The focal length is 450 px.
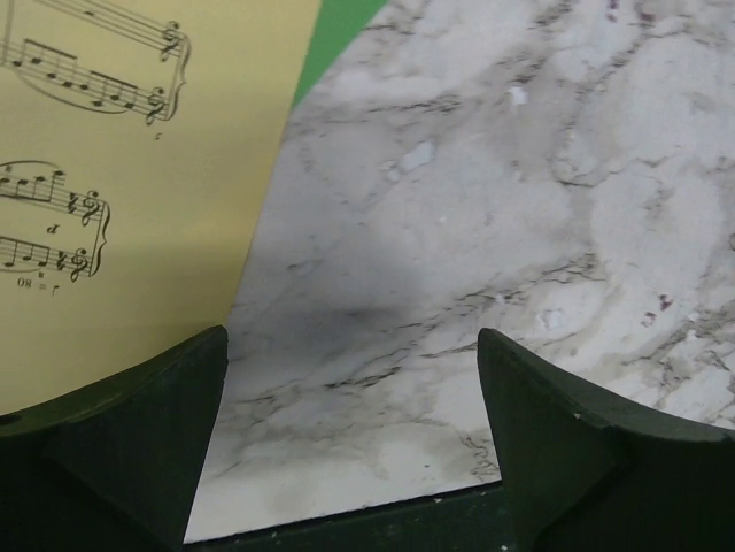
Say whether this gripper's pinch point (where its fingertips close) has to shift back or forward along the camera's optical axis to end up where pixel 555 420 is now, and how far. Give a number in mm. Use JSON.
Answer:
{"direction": "back", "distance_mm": 62}

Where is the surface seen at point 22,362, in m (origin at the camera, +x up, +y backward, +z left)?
(-0.025, -0.136, 0.106)

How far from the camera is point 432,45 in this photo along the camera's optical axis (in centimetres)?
14.1

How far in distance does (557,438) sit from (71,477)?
0.085 metres

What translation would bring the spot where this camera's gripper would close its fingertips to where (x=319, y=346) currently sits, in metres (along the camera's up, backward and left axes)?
(-0.005, -0.017, 0.012)

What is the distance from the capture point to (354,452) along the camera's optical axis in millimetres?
189

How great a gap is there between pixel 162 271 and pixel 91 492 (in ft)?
0.249

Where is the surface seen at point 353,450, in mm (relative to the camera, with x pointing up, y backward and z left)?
(-70, -188, 8)

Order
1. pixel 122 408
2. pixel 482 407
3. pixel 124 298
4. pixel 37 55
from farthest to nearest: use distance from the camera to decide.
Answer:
pixel 482 407 > pixel 124 298 > pixel 37 55 > pixel 122 408

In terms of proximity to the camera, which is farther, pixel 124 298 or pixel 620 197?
pixel 620 197

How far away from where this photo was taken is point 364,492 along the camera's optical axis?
0.650ft

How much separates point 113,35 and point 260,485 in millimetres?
161

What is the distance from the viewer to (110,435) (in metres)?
0.082

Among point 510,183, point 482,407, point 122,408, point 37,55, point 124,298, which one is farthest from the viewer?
point 482,407

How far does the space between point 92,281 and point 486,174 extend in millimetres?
134

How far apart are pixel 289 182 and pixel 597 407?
10.5 centimetres

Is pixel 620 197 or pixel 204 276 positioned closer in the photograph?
pixel 204 276

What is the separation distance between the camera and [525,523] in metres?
0.104

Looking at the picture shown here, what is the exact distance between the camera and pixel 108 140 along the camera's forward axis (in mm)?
123

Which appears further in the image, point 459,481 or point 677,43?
point 459,481

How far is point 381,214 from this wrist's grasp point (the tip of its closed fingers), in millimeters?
44

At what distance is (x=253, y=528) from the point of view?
186 millimetres

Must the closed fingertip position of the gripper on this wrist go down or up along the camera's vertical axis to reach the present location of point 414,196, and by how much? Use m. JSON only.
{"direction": "up", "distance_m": 0.049}

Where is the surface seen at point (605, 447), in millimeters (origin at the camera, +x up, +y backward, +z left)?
(-25, -68, -36)

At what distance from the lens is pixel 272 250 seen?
0.148 meters

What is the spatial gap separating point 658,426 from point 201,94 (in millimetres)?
132

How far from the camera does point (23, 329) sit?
0.132 meters
